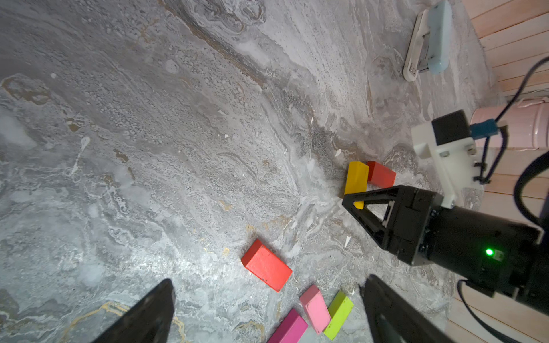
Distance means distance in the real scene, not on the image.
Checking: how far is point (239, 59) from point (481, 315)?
32.9 in.
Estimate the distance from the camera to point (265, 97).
8.1 in.
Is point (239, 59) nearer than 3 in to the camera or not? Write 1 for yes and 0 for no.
0
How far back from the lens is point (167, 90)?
6.5 in.
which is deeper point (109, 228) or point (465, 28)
Point (465, 28).
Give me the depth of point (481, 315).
20.6 in.
